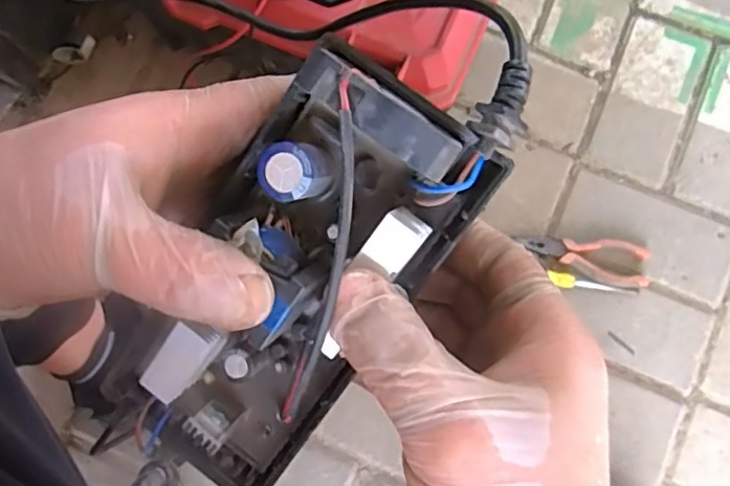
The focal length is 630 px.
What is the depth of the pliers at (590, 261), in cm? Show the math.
Opposite edges: (523, 247), (648, 250)
Physical size across the view ~ 13.4 cm
Apparent size = sqrt((648 - 523)**2 + (250 - 247)**2) = 125 px
Distance from the camera = focal length * physical size / apparent size = 630 * 13.4 / 125 = 67.5 cm
